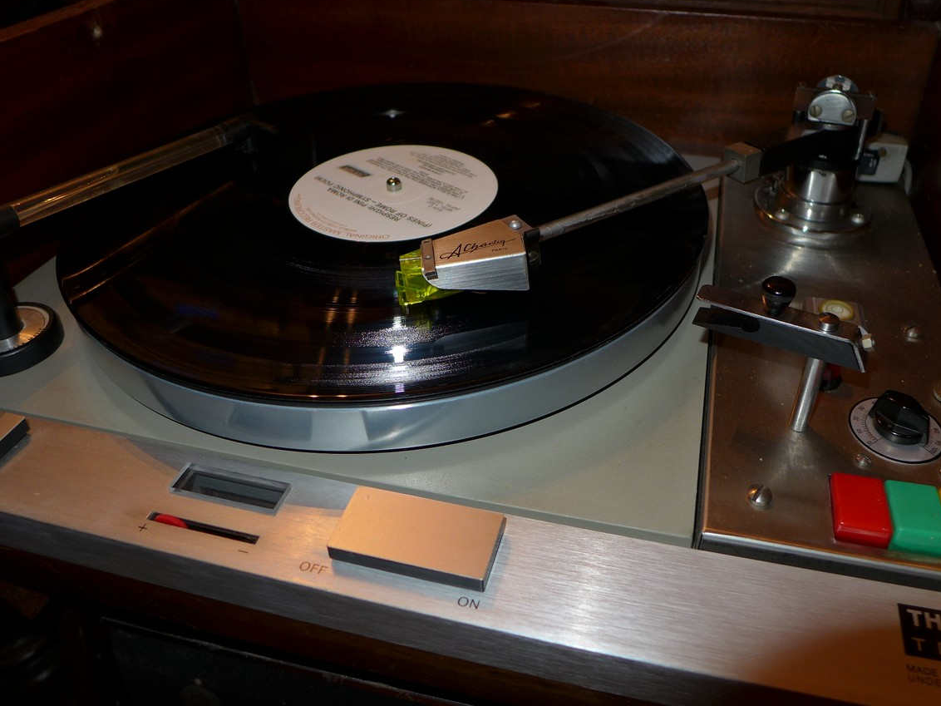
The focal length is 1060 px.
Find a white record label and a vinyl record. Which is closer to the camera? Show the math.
White record label: pixel (392, 194), depth ≈ 53.6 cm
Vinyl record: pixel (329, 281), depth ≈ 45.8 cm
Depths: 45.8 < 53.6
Closer to the camera: vinyl record
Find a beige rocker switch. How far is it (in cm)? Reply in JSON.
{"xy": [418, 538], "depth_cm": 36.6}
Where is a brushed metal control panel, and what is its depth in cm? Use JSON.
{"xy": [842, 421], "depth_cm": 41.9}
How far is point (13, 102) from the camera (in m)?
0.518
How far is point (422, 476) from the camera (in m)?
0.415
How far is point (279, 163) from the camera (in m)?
0.560
